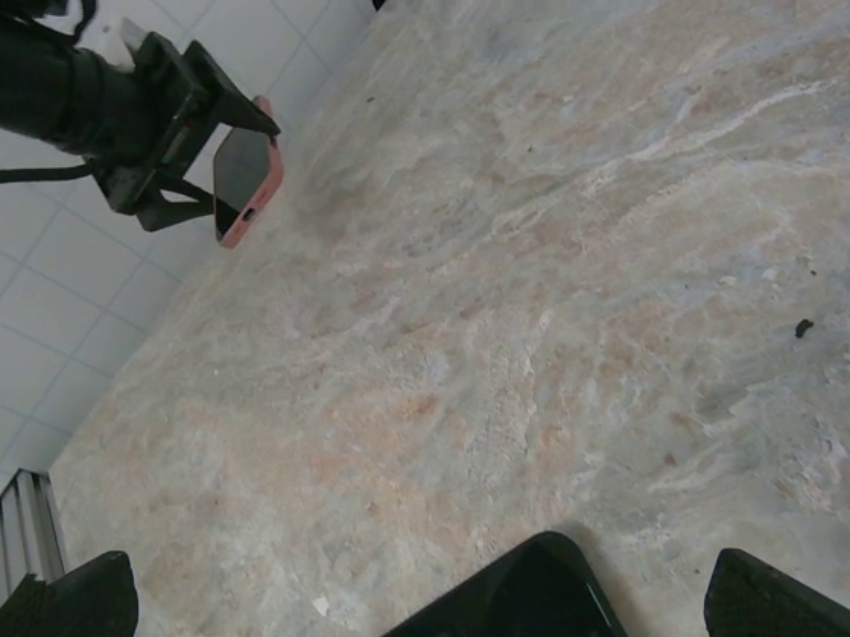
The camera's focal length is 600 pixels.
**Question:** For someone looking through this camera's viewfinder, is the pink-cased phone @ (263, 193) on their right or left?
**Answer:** left

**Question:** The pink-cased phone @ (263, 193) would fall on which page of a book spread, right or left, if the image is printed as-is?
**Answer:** left

